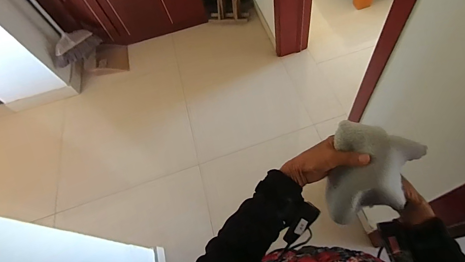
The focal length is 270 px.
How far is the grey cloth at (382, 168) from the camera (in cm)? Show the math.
Edges: (345, 120), (345, 225)
Actual span ≈ 17.7 cm
Span in the image = 225 - 120 = 105 px
Depth = focal length · actual span / span in the image = 270 · 17.7 / 105 = 45.5 cm
